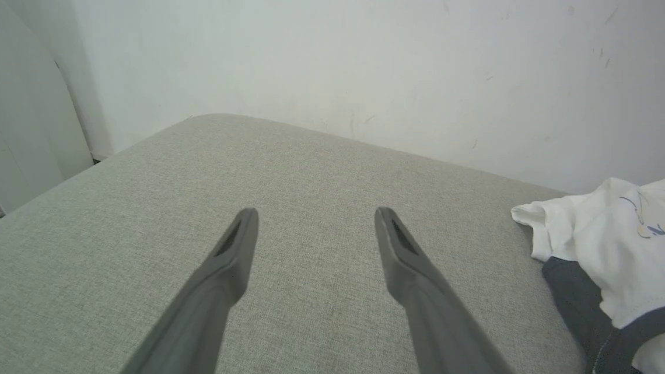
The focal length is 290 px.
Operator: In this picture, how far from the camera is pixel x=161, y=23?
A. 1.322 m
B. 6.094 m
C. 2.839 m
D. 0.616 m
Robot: D
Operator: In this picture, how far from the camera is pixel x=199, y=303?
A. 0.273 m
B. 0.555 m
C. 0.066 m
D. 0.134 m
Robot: C
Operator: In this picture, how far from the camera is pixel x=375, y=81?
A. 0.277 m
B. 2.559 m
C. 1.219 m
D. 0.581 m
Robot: D
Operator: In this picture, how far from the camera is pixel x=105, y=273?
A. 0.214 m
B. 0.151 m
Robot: A
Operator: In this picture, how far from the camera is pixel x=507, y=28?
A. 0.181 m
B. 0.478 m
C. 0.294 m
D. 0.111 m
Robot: B
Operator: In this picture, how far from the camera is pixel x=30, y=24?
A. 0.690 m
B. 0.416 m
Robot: A
